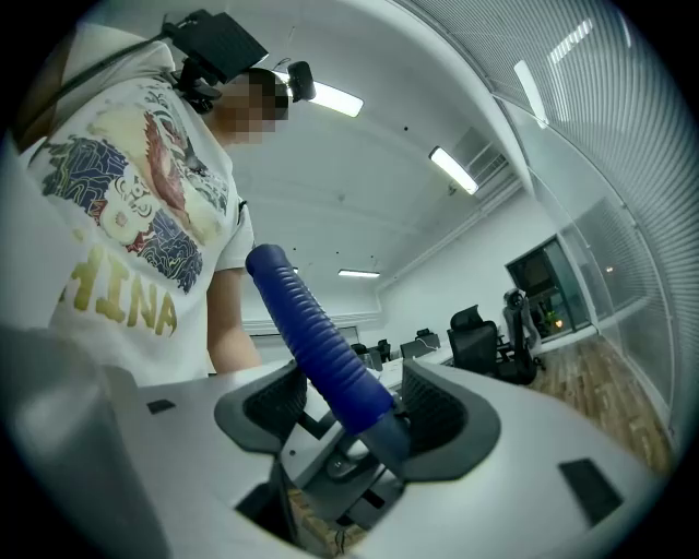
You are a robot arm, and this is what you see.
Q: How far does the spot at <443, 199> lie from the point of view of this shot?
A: I'd say 133.4 in.
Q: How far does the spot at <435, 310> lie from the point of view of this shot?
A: I'd say 168.7 in.
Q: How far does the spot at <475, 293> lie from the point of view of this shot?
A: I'd say 132.0 in.
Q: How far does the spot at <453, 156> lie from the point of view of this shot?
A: I'd say 98.6 in.
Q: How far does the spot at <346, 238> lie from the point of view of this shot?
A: I'd say 162.1 in.
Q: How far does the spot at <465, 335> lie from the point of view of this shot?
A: I'd say 49.7 in.
